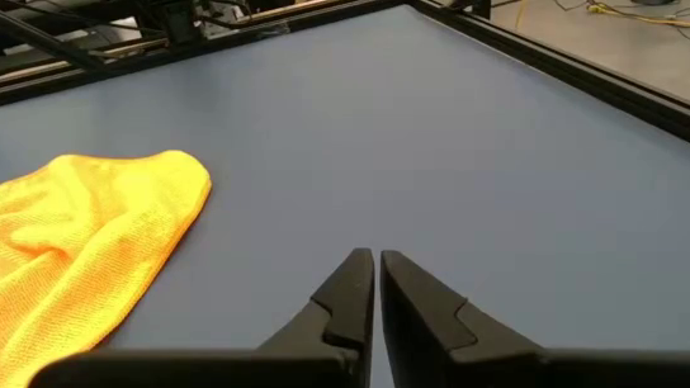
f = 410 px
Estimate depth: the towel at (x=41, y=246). 30.8cm.
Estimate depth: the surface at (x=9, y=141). 50.3cm.
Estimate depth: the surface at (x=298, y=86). 54.8cm.
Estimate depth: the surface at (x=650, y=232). 27.7cm.
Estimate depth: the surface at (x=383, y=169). 38.4cm.
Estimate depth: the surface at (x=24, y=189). 37.5cm.
